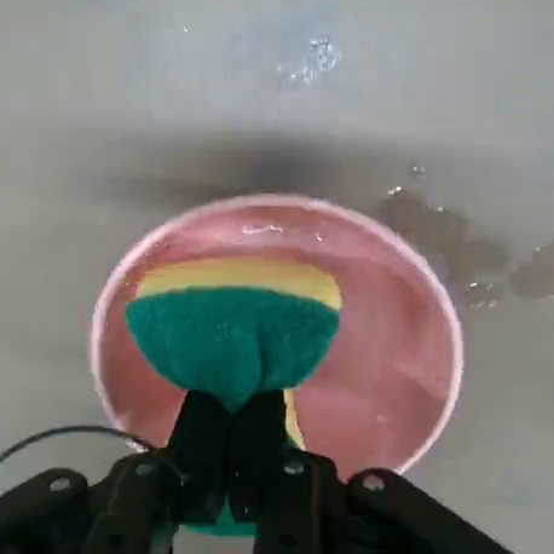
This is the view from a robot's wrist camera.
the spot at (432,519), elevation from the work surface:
136 millimeters
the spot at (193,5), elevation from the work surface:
0 millimeters
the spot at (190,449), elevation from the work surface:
115 millimeters
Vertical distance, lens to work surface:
206 millimeters
